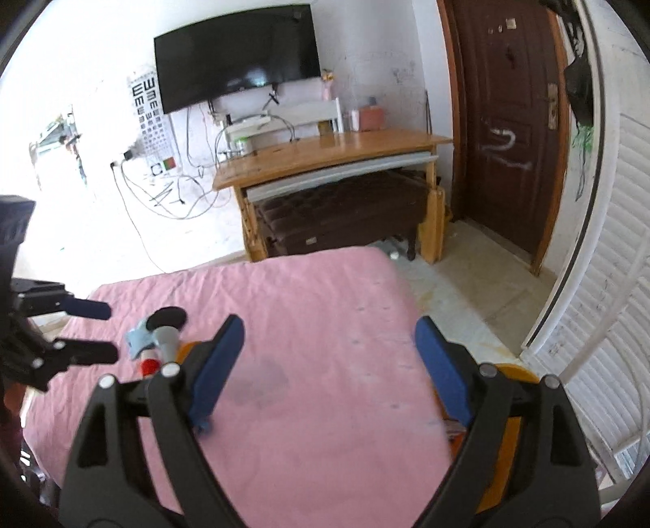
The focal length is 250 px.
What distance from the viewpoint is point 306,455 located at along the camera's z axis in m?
0.134

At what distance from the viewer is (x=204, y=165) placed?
4.328ft

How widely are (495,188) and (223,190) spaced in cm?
180.6

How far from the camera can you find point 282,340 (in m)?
0.226

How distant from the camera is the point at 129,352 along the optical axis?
0.717 feet

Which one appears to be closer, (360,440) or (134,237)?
(360,440)

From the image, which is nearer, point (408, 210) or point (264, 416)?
point (264, 416)

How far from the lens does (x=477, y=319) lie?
105.5 centimetres

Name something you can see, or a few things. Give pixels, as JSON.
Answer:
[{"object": "orange bin", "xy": [512, 374]}]

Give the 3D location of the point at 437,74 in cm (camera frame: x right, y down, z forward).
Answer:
(79.7, -134.4, 135.4)

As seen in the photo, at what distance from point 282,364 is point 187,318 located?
149mm

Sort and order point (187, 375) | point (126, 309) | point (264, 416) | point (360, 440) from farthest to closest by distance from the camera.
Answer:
1. point (126, 309)
2. point (264, 416)
3. point (360, 440)
4. point (187, 375)

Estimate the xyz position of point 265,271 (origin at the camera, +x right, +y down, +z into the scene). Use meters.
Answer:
(-0.084, 0.020, 0.322)

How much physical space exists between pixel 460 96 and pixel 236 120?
1.482 m

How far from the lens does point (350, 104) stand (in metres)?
1.425

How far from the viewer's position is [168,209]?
4.470ft

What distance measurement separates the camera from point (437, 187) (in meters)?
1.251

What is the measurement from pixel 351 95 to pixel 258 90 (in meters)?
0.606
